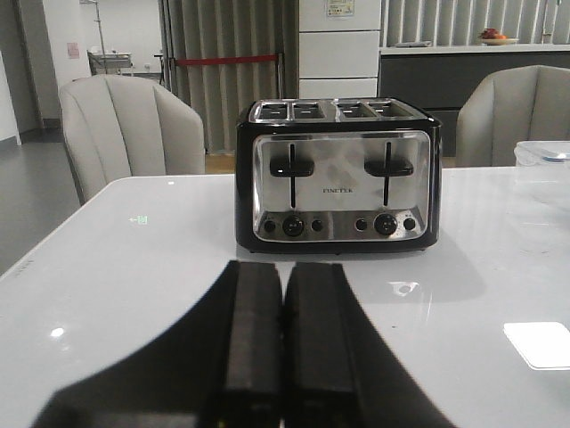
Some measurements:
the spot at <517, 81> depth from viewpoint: 167 cm
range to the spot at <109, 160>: 144 cm
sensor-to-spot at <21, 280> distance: 53 cm
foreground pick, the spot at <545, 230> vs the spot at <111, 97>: The spot at <545, 230>
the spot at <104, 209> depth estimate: 76 cm
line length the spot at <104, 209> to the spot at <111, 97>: 86 cm
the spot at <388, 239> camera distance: 55 cm
